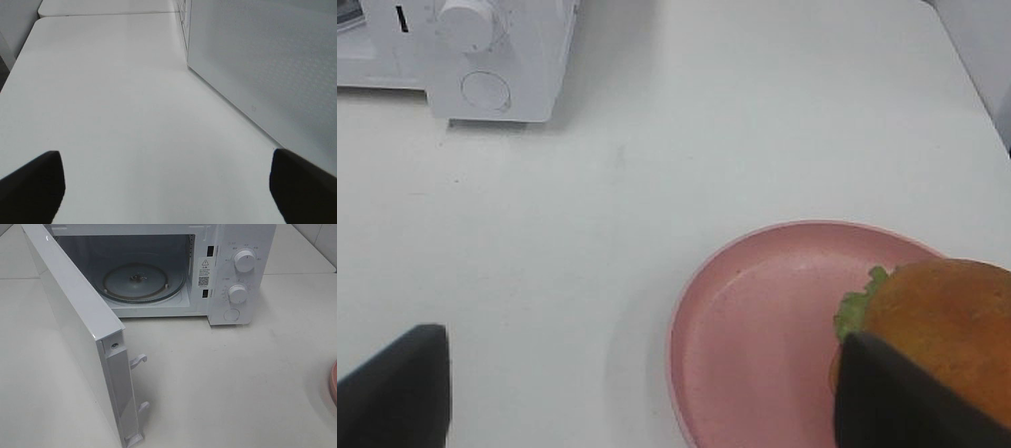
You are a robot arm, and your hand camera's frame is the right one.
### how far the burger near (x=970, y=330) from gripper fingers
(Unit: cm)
19.2 centimeters in a straight line.

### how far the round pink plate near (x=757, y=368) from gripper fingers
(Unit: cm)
27.1 centimeters in a straight line.

